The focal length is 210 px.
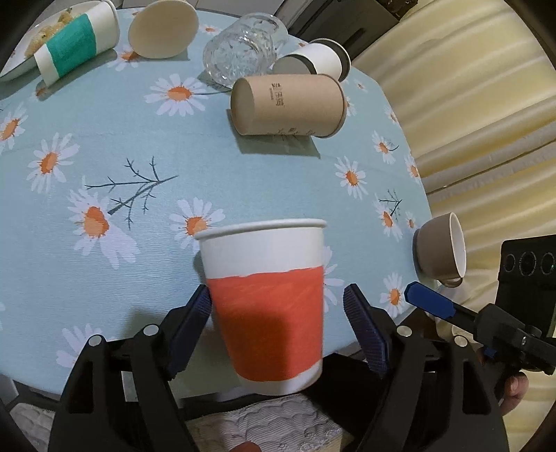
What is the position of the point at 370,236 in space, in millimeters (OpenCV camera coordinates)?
(104, 4, 230)

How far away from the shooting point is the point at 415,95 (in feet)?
2.298

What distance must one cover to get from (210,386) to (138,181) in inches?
6.00

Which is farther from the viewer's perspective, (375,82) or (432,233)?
(375,82)

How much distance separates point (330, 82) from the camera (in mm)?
156

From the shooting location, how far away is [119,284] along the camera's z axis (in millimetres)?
106

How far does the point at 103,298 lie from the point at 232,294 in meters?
0.091

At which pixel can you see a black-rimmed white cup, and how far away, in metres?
(312, 60), 0.177 metres

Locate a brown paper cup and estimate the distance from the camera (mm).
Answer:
[288, 104], 144 mm

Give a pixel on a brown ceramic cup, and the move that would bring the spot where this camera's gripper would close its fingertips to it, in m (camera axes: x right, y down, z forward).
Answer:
(439, 250), offset (0.219, -0.011, 0.102)

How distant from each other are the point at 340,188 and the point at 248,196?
0.352 feet

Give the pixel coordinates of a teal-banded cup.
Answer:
(72, 45)

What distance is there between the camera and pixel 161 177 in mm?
134

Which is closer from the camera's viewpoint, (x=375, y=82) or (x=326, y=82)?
(x=326, y=82)

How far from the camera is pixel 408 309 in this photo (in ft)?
0.808

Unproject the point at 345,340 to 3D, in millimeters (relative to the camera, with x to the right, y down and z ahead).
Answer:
(63, 102, 181)

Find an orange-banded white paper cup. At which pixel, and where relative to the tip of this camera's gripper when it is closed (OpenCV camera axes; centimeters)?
(269, 306), offset (-0.4, -0.2, -3.9)

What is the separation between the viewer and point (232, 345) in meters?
0.101

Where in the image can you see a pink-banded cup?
(163, 27)

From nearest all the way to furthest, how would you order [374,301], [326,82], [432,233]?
[326,82], [374,301], [432,233]

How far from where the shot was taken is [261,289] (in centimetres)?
9.1

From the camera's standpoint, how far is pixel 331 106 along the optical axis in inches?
6.27
